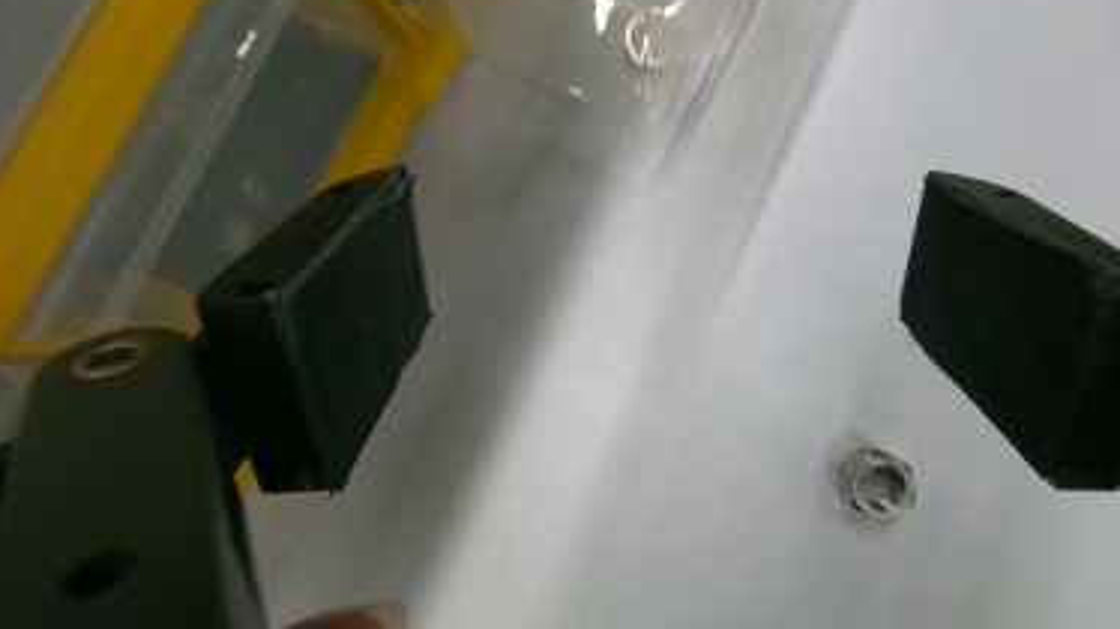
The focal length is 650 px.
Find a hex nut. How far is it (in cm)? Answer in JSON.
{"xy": [878, 480], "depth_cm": 21.7}
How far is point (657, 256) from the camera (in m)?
0.240
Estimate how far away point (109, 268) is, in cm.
14.4
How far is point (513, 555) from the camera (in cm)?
22.7
